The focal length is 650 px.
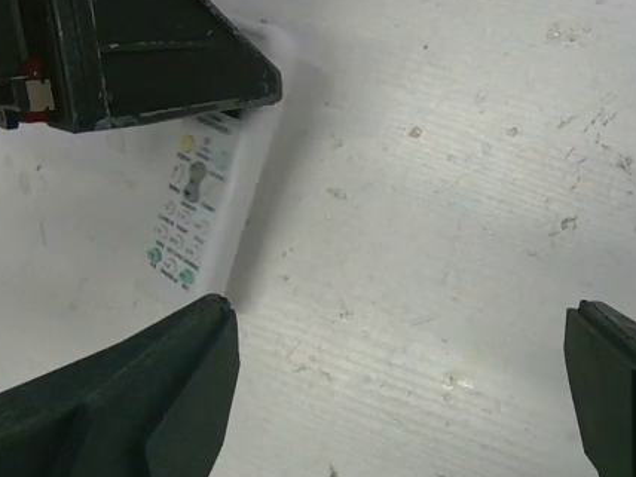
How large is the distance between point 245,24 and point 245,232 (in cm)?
10.1

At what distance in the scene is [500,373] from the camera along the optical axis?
0.27 metres

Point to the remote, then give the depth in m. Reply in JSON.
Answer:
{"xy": [196, 201], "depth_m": 0.290}

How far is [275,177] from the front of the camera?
0.31 m

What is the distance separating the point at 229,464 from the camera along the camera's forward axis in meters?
0.31

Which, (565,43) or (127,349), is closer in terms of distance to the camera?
(127,349)

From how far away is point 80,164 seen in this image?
349 millimetres

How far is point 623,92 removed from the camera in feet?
0.83

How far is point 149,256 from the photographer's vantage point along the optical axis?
32.4 cm

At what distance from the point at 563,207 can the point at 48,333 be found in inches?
10.33

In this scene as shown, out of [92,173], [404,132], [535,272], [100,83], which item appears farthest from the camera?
[92,173]

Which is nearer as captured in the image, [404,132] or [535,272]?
[535,272]

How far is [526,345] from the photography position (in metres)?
0.26

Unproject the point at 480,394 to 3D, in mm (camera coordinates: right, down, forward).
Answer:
(69, 66, 268)

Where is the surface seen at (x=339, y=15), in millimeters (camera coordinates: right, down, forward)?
(11, -104, 301)

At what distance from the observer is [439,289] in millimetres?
277

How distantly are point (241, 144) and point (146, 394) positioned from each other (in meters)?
0.18

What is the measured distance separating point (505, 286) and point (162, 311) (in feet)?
0.54
